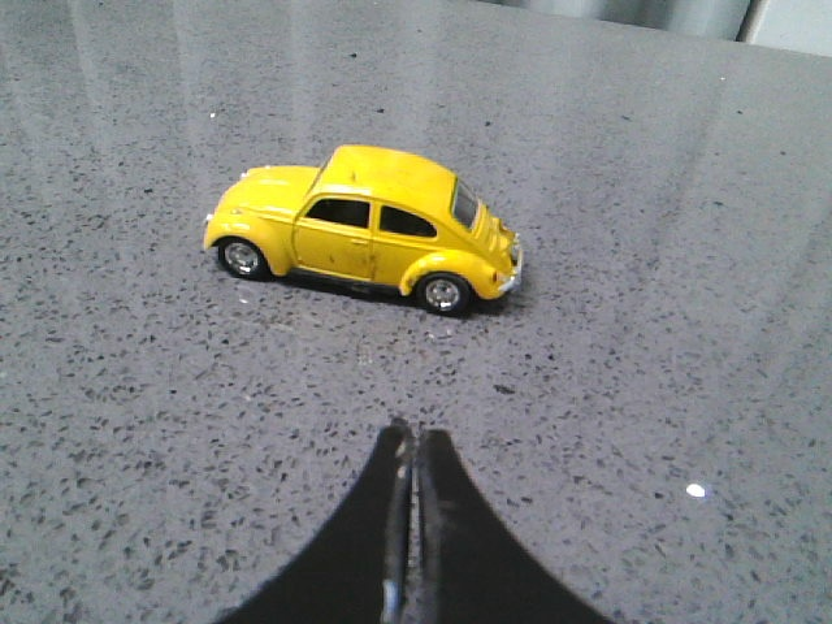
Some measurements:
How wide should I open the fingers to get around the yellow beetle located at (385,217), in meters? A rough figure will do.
approximately 0.05m
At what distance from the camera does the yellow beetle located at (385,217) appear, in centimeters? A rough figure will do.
approximately 20cm
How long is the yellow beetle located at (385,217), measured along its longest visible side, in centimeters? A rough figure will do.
approximately 10cm
